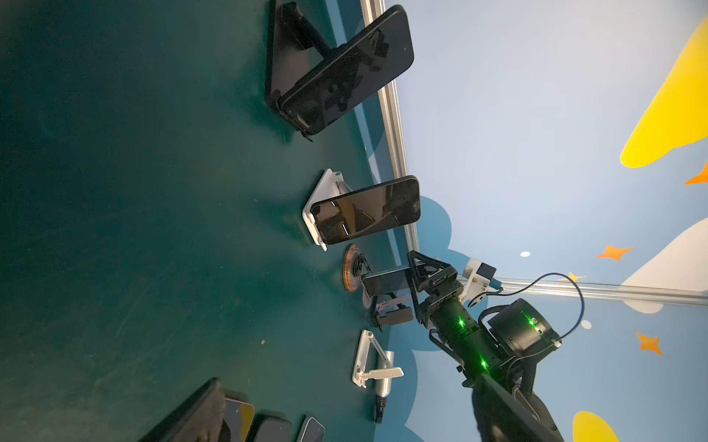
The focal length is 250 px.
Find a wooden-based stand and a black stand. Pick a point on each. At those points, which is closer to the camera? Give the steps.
Wooden-based stand: pixel (348, 267), depth ≈ 47.7 cm
Black stand: pixel (285, 57), depth ≈ 28.8 cm
Comparison: 28.8 < 47.7
Closer to the camera: black stand
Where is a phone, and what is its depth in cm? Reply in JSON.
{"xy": [387, 281], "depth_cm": 46.1}
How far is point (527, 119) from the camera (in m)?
0.47
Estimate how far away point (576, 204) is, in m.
0.59
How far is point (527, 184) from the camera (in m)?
0.58
